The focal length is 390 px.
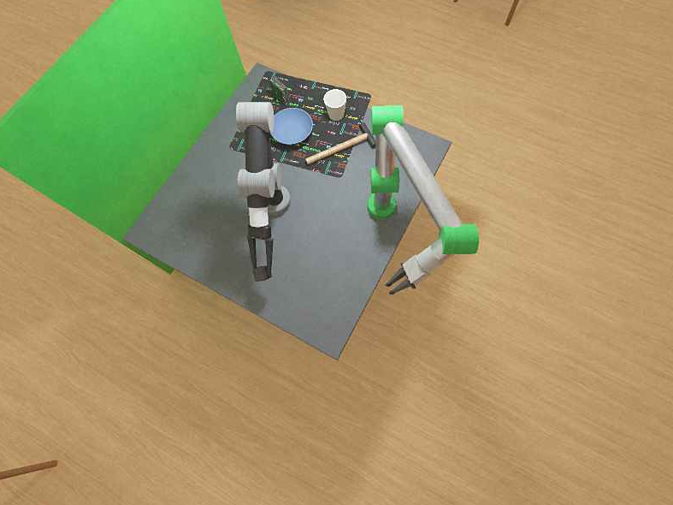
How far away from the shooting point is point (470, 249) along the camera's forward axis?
103.4 centimetres

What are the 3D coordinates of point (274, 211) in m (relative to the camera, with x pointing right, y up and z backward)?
(-0.225, 0.149, -1.443)

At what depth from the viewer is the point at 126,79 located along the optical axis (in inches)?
51.67

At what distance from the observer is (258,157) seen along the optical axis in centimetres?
117.1

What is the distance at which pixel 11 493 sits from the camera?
1755mm

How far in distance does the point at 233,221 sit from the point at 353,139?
560 millimetres

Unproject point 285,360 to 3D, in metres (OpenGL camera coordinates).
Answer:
(-0.245, -0.517, -1.884)

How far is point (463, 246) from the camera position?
1.029 m

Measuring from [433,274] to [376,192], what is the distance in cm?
85.9

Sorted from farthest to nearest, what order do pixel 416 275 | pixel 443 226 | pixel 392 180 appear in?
pixel 392 180 → pixel 416 275 → pixel 443 226

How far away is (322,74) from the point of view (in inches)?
96.80

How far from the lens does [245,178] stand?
1.169 meters

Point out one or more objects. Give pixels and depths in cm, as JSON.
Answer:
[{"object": "cup", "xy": [335, 101], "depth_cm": 158.4}, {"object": "box", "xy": [280, 91], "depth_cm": 156.6}, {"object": "hammer", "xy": [345, 145], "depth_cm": 152.9}, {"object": "bowl", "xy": [292, 126], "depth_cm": 159.7}]

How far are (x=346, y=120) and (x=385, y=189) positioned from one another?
1.616 feet

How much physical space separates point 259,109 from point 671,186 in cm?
221.6

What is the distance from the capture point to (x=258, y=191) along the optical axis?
1.178 m

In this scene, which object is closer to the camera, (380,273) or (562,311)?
(380,273)

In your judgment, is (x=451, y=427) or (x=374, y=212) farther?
(x=451, y=427)
